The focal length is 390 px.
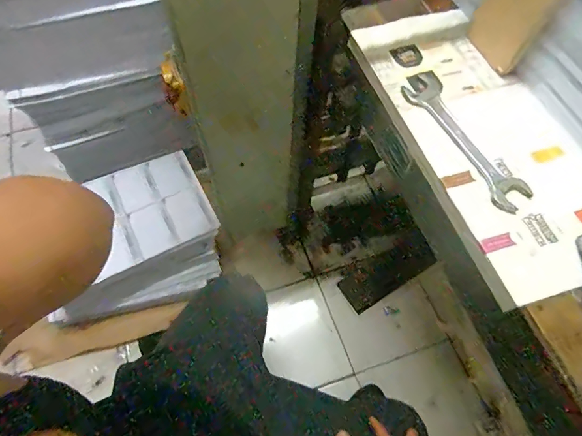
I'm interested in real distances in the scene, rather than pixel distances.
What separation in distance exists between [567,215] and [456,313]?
672mm

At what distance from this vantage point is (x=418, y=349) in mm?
1087

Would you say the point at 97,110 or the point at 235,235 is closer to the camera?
the point at 97,110

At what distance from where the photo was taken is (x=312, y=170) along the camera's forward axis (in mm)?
1242

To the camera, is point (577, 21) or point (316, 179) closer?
point (577, 21)

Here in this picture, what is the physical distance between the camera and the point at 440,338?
1091mm

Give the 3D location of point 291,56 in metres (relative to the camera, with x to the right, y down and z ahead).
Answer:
(0.002, -0.453, 1.070)

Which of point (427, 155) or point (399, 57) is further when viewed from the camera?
point (399, 57)

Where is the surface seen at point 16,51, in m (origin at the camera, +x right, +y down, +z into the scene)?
(-0.585, -0.356, 0.791)

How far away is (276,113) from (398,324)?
28.04 inches

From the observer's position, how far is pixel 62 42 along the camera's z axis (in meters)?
0.81

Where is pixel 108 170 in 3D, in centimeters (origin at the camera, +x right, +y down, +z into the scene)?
(-54.5, -14.3, 112.7)

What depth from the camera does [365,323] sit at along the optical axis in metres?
1.14

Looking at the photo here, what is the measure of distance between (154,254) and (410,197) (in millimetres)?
766

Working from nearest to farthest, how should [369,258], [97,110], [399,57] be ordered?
[399,57]
[97,110]
[369,258]

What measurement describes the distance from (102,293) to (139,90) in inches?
21.59

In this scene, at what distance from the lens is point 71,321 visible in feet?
3.32

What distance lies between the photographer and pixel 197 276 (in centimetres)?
110.7

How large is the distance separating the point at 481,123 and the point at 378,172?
2.117ft

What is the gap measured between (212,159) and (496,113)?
2.773ft

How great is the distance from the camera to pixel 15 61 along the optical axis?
0.81 meters

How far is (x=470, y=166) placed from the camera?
52.8 centimetres

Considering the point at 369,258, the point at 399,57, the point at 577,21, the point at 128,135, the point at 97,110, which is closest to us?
the point at 577,21
